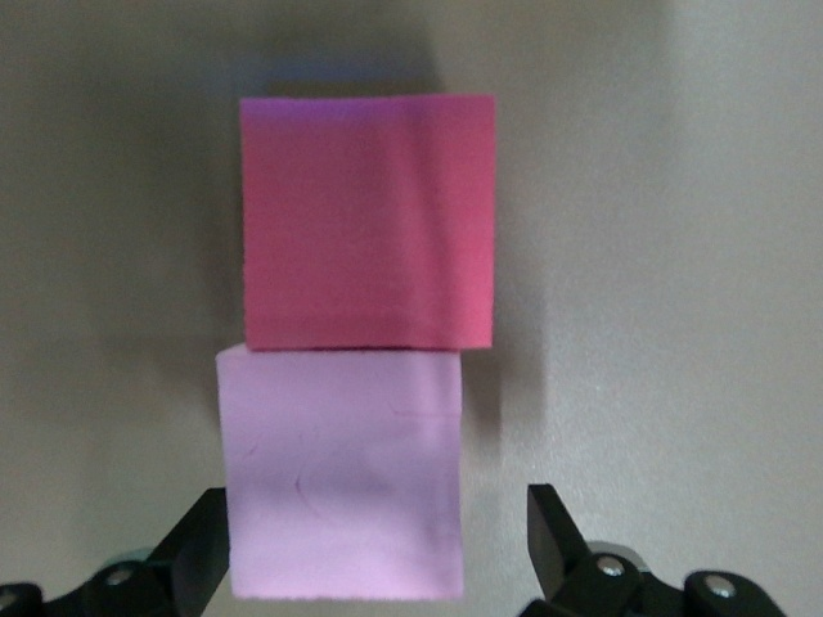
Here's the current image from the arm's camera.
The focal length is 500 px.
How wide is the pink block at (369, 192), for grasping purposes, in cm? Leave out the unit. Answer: 5.8
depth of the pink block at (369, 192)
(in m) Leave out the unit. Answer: 0.116
